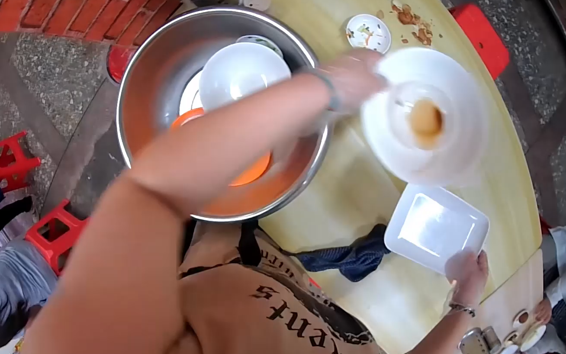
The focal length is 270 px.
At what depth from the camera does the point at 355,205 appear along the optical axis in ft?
1.886

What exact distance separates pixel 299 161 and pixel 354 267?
0.976 ft

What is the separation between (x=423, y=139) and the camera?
0.324m

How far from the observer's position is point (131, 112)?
505 mm

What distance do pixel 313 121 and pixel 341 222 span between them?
1.256 ft

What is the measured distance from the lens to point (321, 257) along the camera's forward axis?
0.609m

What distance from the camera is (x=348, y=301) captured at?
2.206ft

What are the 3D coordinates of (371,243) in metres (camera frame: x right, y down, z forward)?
(0.210, 0.150, 0.582)

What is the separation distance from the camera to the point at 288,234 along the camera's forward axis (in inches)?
24.07

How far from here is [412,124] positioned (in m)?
0.323

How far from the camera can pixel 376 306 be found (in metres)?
0.674

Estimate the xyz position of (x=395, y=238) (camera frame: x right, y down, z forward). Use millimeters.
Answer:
(192, 98, 414)

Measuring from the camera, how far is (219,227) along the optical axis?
0.568m

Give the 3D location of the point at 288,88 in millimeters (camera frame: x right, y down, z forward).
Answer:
(7, -86, 248)
